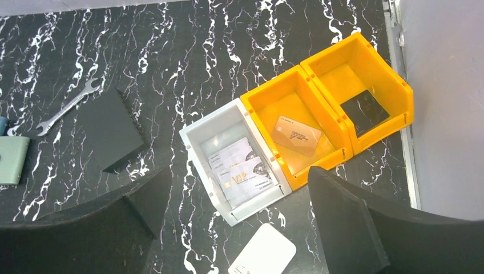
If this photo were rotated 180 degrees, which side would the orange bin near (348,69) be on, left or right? left
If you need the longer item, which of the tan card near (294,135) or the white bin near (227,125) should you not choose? the tan card
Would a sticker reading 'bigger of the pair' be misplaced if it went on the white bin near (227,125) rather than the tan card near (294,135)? no
